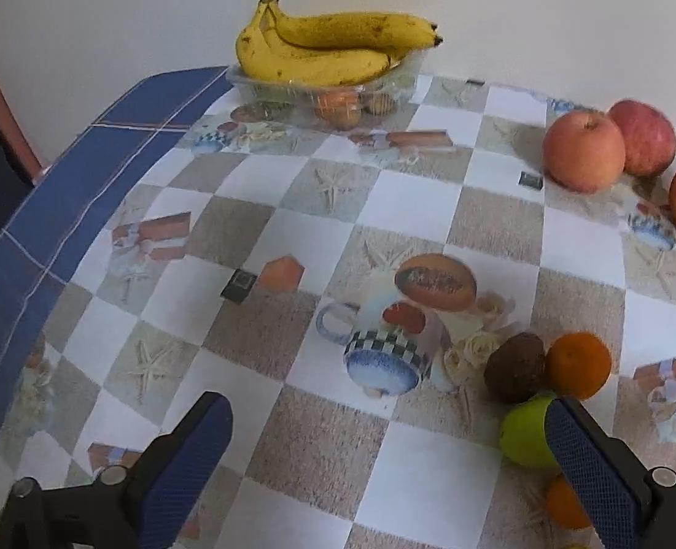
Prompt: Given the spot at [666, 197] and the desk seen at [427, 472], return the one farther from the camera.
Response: The spot at [666, 197]

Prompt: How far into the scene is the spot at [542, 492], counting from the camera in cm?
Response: 15.5 centimetres

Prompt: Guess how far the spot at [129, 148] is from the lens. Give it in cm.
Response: 40.6 centimetres

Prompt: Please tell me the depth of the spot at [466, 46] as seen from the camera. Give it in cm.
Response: 34.3 centimetres

